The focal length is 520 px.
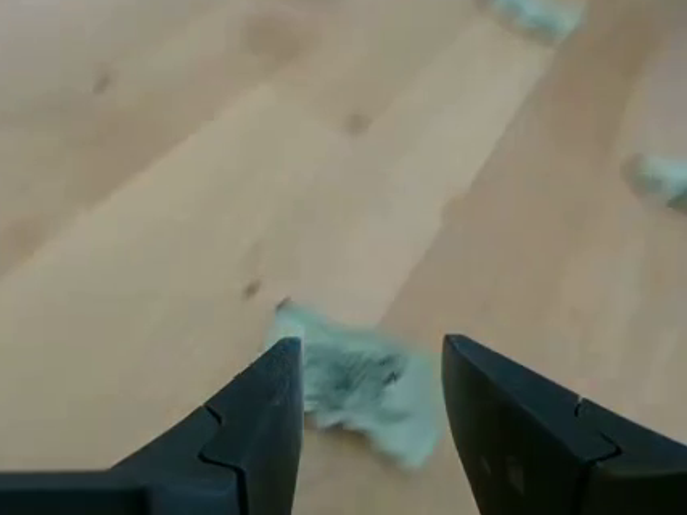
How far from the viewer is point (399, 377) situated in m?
0.16

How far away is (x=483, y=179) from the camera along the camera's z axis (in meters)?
0.22

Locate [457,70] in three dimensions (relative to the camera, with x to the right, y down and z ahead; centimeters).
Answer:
(5.5, -9.1, 25.6)

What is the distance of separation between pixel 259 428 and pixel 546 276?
0.16 metres

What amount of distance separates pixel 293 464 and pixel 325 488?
5.1 cm

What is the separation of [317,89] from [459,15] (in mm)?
115

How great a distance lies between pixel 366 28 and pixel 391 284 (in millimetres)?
146

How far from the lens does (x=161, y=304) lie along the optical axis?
5.91 inches

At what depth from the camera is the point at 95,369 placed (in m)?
0.14

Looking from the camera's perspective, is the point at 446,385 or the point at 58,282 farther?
the point at 58,282

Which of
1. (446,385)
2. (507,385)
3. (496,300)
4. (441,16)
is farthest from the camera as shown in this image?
(441,16)

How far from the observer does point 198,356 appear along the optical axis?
0.14 metres

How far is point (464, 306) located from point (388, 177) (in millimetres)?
58

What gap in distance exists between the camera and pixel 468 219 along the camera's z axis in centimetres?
20.2

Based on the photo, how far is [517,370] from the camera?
0.288 ft

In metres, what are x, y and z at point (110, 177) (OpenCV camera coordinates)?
(-0.077, -0.026, 0.169)

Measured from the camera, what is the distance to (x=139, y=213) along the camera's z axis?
165 mm

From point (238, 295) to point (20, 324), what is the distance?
60mm

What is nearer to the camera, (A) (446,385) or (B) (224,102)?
(A) (446,385)

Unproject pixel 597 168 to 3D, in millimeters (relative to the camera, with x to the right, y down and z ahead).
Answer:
(116, -41, 242)

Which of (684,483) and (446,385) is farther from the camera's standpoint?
(446,385)

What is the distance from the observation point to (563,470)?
64mm

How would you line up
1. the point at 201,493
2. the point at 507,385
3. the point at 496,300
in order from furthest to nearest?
the point at 496,300 > the point at 507,385 > the point at 201,493
